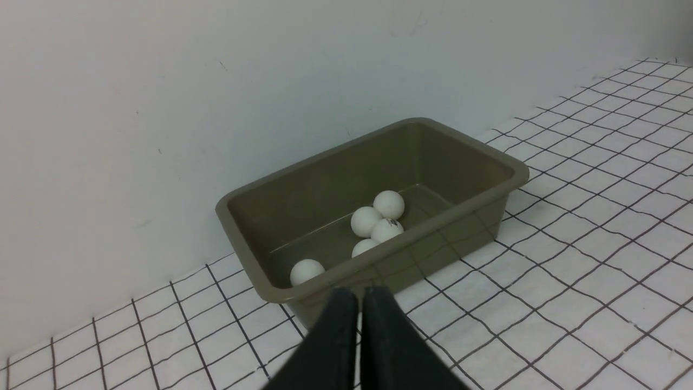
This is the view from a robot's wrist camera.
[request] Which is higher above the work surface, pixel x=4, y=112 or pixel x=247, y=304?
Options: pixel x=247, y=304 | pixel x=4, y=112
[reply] pixel x=4, y=112
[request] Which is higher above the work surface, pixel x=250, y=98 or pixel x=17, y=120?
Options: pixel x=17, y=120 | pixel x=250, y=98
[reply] pixel x=17, y=120
